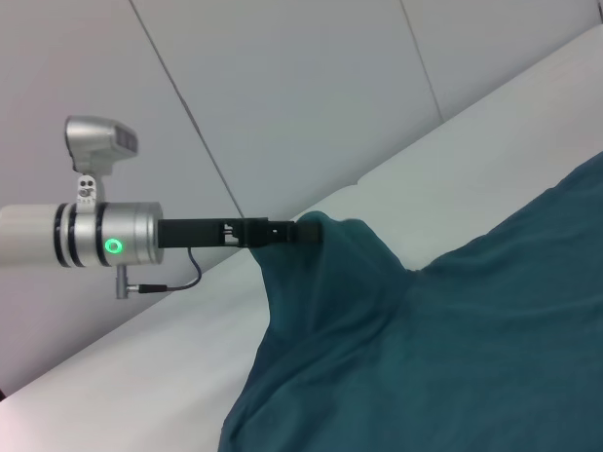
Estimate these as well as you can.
- the spot at pixel <398, 150> to the cloth at <454, 354> dist: 60 cm.
- the spot at pixel <585, 185> to the spot at pixel <543, 442> dist: 33 cm.
- the cloth at <454, 354> distance from viewpoint: 46 cm.
- camera depth of the spot at pixel <564, 368>: 40 cm.
- farther from viewpoint the spot at pixel <398, 150> vs the spot at pixel <98, 138>: The spot at pixel <398, 150>.
- the spot at pixel <8, 376> distance to camera: 84 cm.
- range to the spot at pixel <202, 264>: 92 cm.
